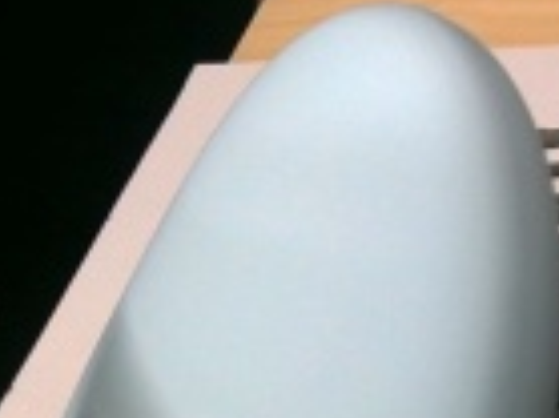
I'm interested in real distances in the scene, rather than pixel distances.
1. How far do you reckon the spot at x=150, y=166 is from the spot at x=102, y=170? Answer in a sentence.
The distance of the spot at x=150, y=166 from the spot at x=102, y=170 is about 2.8 feet.
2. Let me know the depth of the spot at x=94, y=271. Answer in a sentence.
In camera coordinates, the spot at x=94, y=271 has a depth of 1.7 feet.
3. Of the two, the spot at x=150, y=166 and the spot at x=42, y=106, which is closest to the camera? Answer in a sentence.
Between the spot at x=150, y=166 and the spot at x=42, y=106, the one closer to the camera is the spot at x=150, y=166.
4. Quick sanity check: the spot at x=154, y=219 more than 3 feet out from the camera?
no
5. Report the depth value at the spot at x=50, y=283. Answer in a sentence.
The camera is separated from the spot at x=50, y=283 by 4.4 feet.
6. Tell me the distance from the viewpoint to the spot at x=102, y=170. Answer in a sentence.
Along the camera's viewing axis, the spot at x=102, y=170 is 4.5 feet out.
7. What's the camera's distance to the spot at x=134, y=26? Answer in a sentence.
The camera sees the spot at x=134, y=26 at a depth of 4.5 feet.
